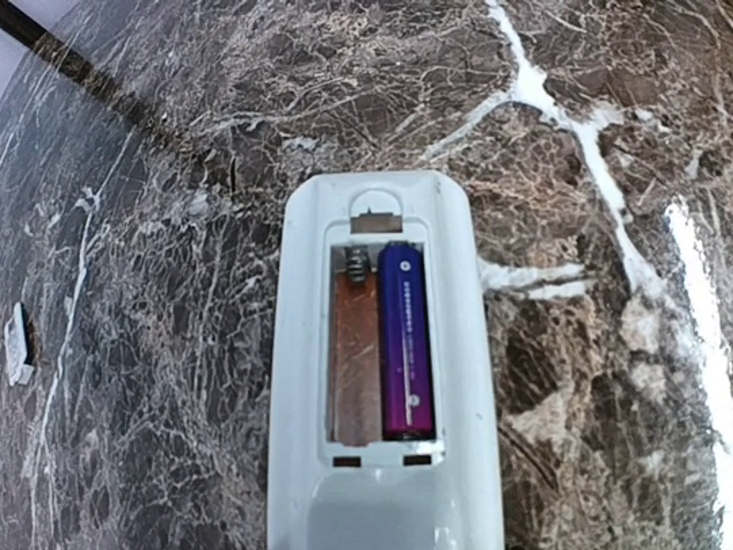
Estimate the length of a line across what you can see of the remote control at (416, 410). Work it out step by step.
Actual size ≈ 4.8 cm
Edge pixels: (270, 410), (495, 410)
Size in the image = 495 - 270 = 225 px
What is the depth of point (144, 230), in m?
0.187
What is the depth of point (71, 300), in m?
0.201
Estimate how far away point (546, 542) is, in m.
0.100
